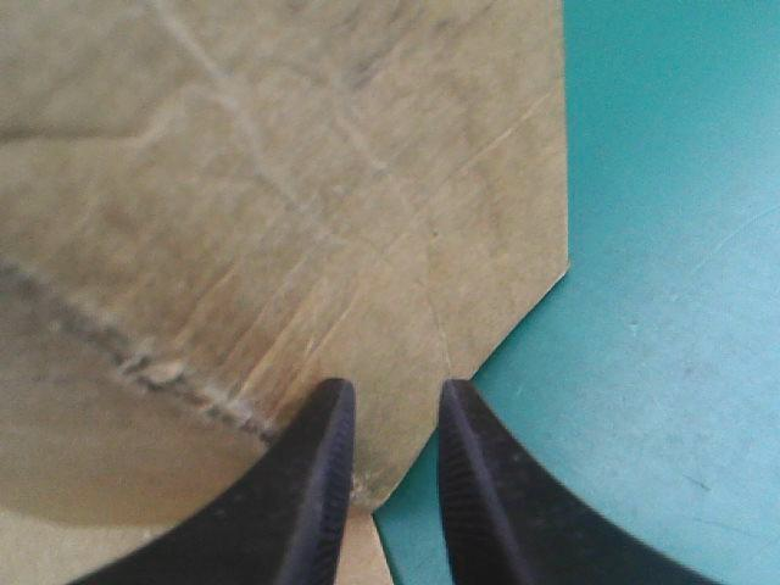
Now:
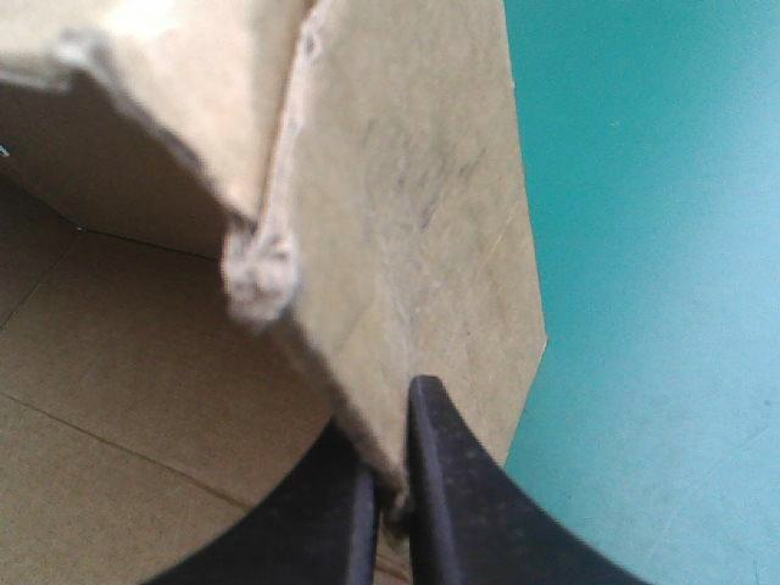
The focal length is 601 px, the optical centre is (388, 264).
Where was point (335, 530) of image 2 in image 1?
on the gripper
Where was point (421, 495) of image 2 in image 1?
on the gripper
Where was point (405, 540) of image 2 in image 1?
on the gripper
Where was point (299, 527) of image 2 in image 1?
on the gripper
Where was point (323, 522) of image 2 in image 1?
on the gripper
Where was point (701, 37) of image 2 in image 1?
out of view
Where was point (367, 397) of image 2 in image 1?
moved
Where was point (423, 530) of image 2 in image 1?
on the gripper
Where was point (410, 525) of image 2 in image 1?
on the gripper
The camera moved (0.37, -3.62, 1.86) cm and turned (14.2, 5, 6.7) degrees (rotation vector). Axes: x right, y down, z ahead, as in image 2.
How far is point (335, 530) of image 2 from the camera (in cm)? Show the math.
In image 1: it moves with the camera, so can't triangulate
Depth ≈ 6.9 cm
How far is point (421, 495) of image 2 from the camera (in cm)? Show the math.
In image 1: it moves with the camera, so can't triangulate
Depth ≈ 8.4 cm
